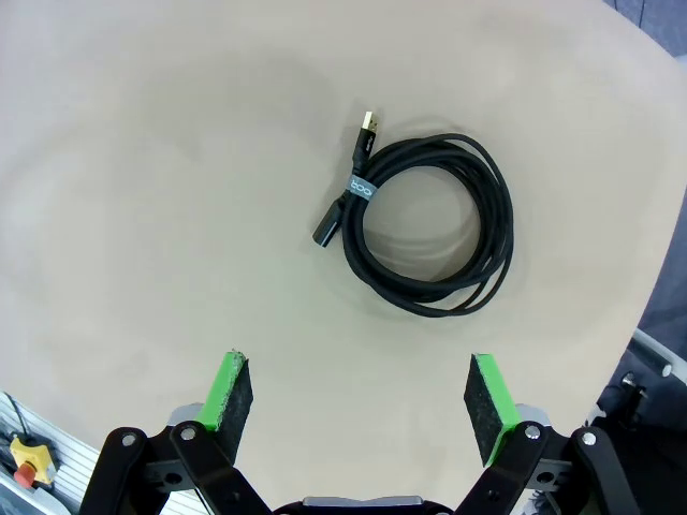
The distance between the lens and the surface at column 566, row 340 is 0.299 meters.
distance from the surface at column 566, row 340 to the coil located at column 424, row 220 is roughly 0.170 meters
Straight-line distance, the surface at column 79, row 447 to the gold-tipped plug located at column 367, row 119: 0.698 meters.
